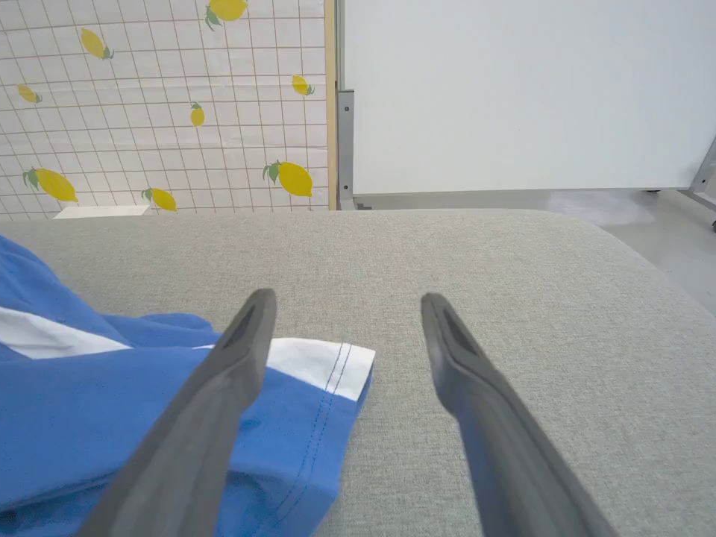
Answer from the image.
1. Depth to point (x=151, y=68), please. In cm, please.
71.9 centimeters
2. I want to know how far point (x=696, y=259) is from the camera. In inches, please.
38.3 inches
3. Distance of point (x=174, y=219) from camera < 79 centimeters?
yes
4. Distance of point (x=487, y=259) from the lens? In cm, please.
33.9 centimeters
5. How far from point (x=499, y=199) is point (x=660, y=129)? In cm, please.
46.2 centimeters
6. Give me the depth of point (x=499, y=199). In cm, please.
117.5 centimeters
